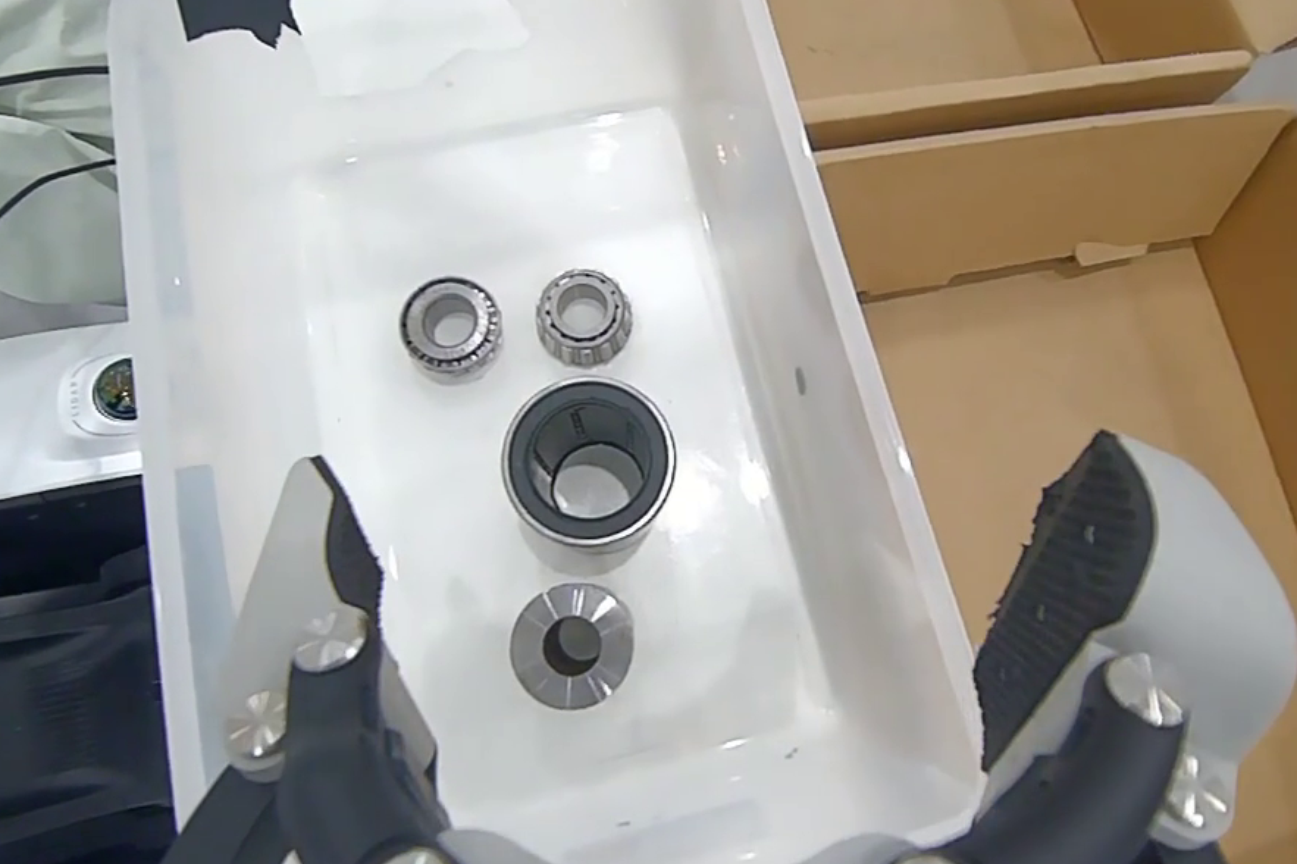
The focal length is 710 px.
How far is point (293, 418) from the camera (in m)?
0.272
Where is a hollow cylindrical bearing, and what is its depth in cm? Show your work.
Pixel: (586, 316)
Opposite edges: (536, 318), (632, 318)
Span in pixels = 632 - 536 = 96 px
True span ~ 3.7 cm
Distance from the camera = focal length * true span / span in pixels = 710 * 3.7 / 96 = 27.4 cm
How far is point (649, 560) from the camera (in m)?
0.272
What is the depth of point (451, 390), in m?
0.280
